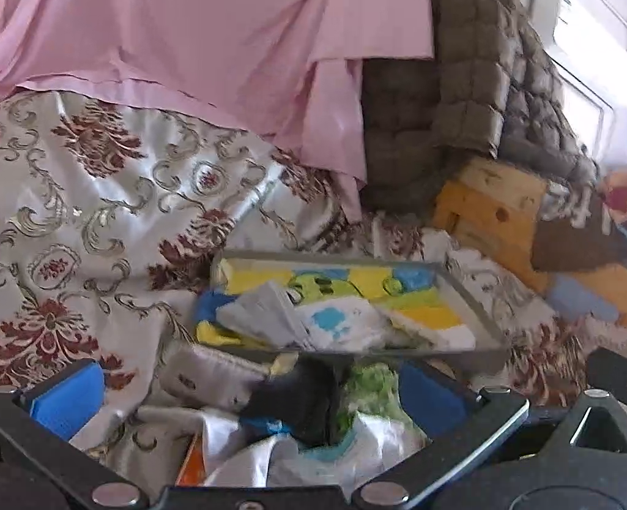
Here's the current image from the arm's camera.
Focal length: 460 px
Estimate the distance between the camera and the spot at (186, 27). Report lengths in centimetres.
Approx. 95.1 cm.
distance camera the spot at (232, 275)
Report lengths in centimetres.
Approx. 63.9 cm.
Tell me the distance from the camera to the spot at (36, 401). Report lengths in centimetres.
Approx. 8.8 cm.
